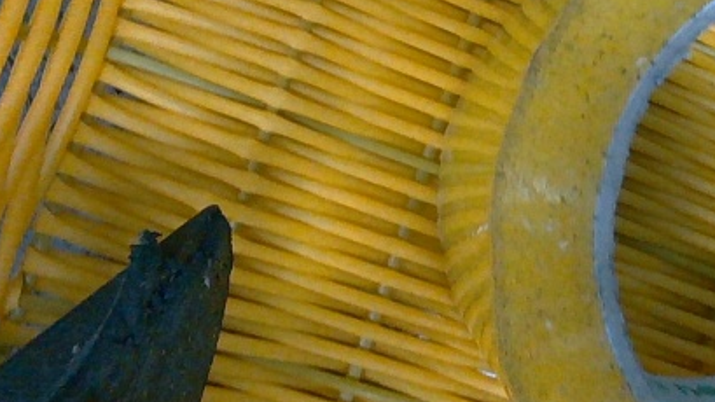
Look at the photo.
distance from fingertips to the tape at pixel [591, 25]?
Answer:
3.2cm.
